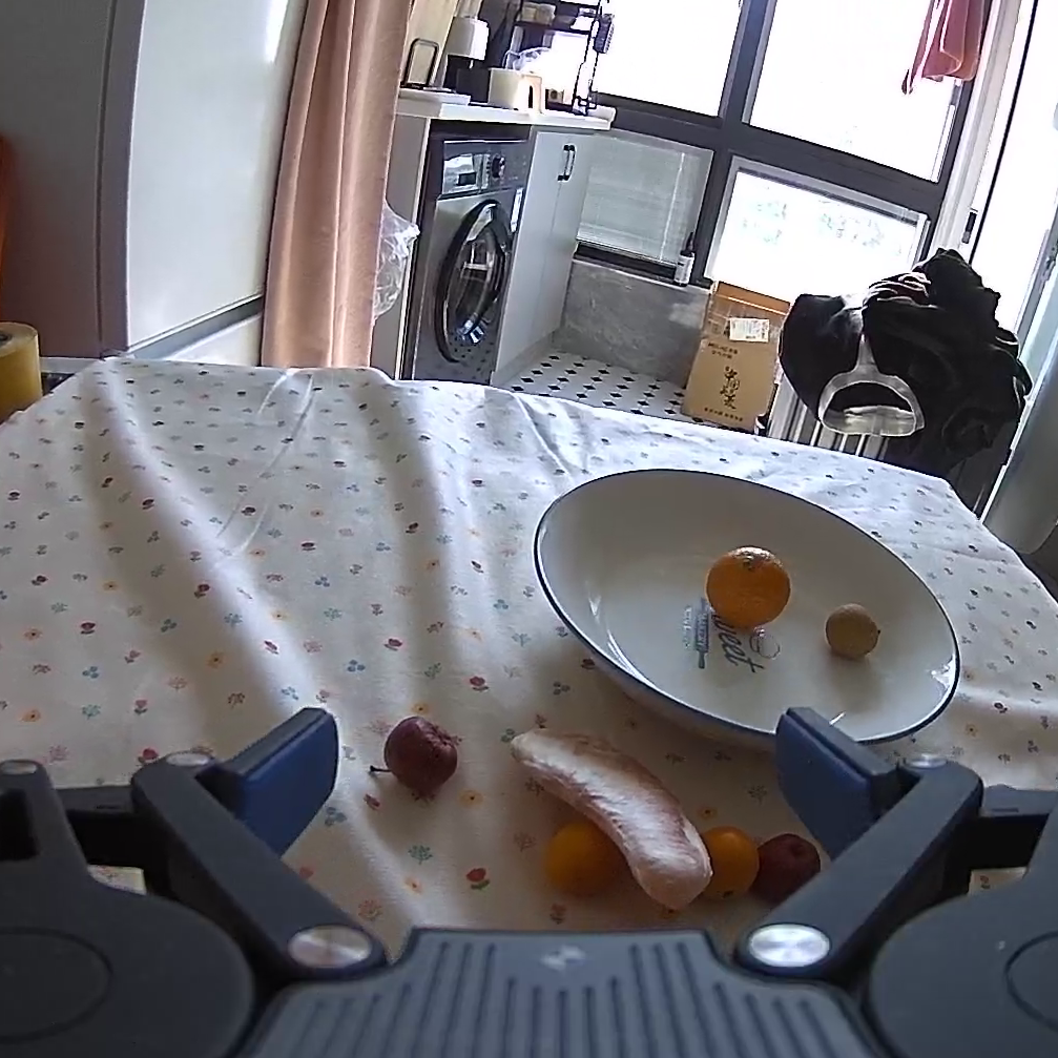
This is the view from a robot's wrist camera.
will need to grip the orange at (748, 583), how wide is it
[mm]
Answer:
43
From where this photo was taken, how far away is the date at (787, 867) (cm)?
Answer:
24.5
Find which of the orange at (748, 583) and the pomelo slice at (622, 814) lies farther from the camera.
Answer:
orange
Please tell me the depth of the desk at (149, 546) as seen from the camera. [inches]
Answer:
13.3
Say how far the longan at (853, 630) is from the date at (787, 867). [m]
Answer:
0.153
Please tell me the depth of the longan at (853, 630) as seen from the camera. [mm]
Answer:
365
